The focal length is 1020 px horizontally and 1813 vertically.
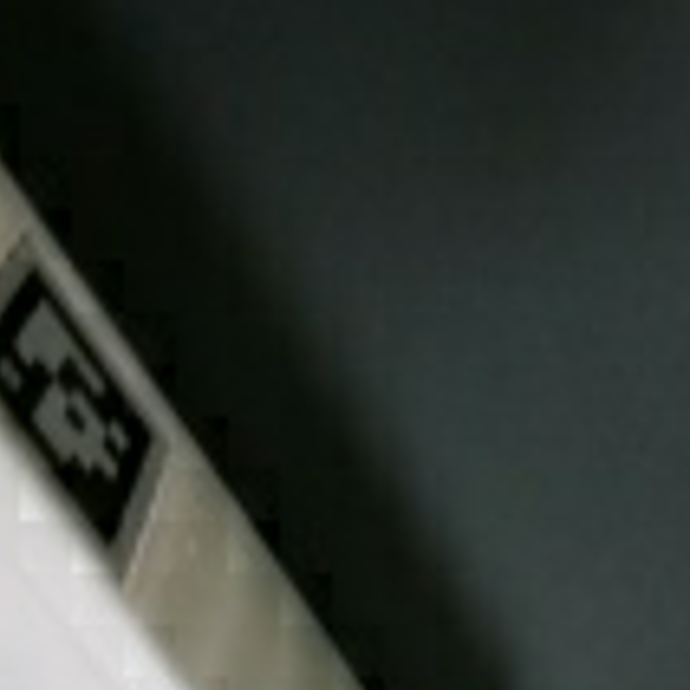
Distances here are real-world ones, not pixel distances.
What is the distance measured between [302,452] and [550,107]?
46mm

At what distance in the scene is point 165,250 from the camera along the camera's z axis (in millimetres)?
148

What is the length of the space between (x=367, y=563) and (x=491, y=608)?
0.019 m

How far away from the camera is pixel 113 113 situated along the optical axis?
5.72 inches

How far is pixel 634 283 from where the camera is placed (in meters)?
0.143

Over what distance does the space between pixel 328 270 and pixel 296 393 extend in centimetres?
1.2

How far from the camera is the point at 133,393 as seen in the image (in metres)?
0.144

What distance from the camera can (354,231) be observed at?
145 millimetres

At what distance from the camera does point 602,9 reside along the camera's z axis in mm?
136

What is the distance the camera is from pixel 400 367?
0.148m

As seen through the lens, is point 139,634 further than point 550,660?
No

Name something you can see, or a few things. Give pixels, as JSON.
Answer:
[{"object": "square black-and-white tag", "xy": [68, 393]}]

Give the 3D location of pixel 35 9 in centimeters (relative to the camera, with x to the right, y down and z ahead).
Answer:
(-4.1, -2.5, 14.4)

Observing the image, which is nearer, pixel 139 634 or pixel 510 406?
pixel 139 634

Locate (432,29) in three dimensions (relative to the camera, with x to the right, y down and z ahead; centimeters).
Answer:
(1.2, -2.4, 13.9)

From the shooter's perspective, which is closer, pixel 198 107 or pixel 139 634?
pixel 139 634

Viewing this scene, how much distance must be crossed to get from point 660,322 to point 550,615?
0.030m

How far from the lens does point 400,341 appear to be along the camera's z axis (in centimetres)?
14.8
